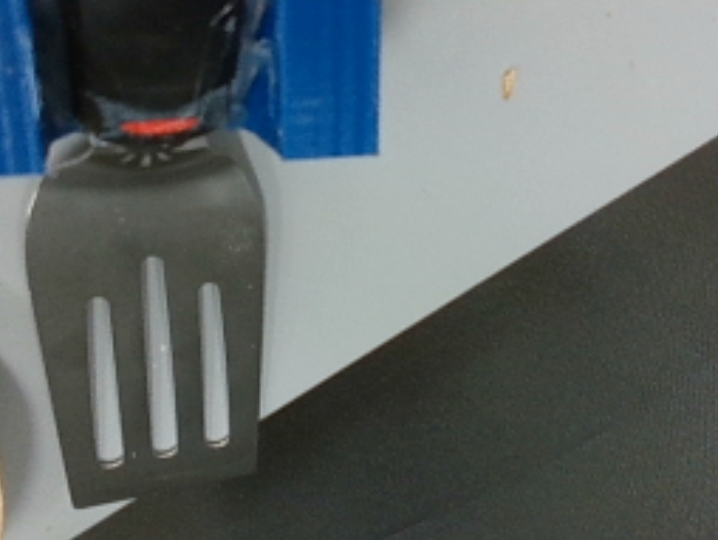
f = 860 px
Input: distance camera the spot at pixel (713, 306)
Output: 34.2cm.
